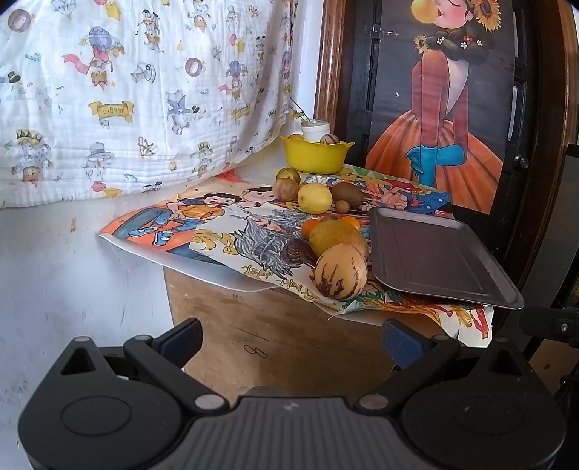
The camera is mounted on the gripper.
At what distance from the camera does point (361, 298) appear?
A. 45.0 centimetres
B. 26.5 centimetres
B
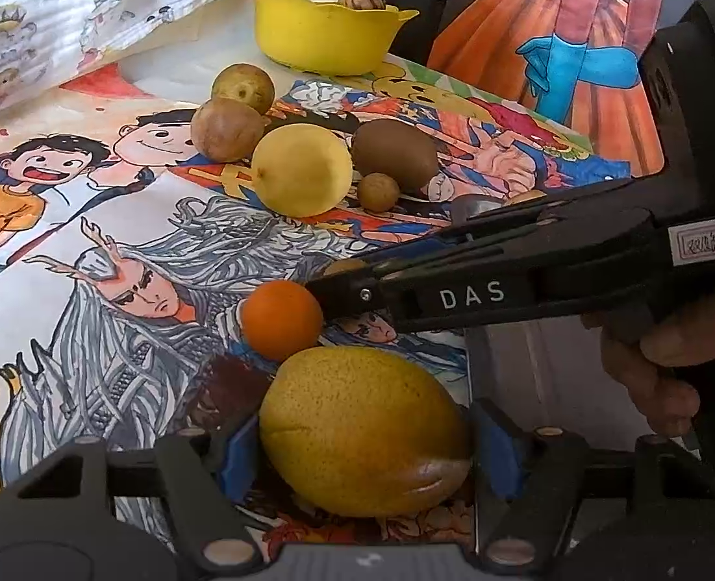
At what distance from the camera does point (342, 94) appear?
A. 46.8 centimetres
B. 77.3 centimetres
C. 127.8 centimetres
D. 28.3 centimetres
A
